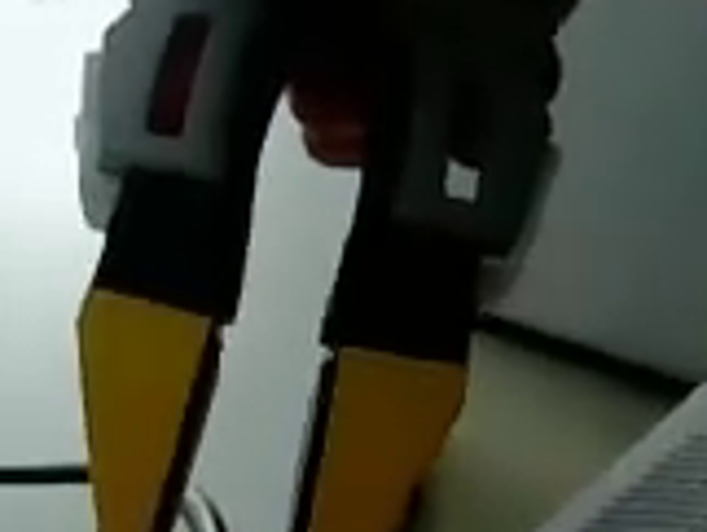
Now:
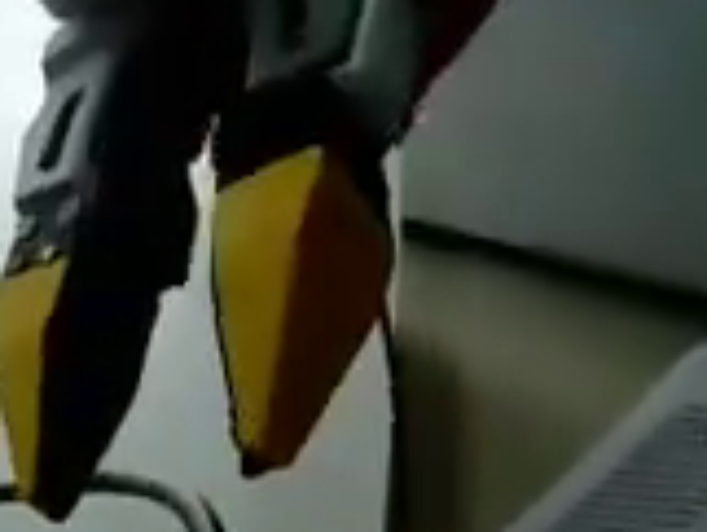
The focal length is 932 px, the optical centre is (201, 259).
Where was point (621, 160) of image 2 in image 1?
[614, 239]
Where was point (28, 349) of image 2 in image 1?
moved
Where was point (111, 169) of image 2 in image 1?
moved
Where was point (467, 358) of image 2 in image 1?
hidden
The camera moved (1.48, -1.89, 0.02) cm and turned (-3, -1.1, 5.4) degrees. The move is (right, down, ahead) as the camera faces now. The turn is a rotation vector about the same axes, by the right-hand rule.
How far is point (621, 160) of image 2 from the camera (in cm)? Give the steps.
In image 1: (614, 239)
Lens distortion: too large to triangulate
Estimated depth ≈ 233.5 cm
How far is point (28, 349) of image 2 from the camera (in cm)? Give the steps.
In image 1: it moved, so can't triangulate
Estimated depth ≈ 16.3 cm
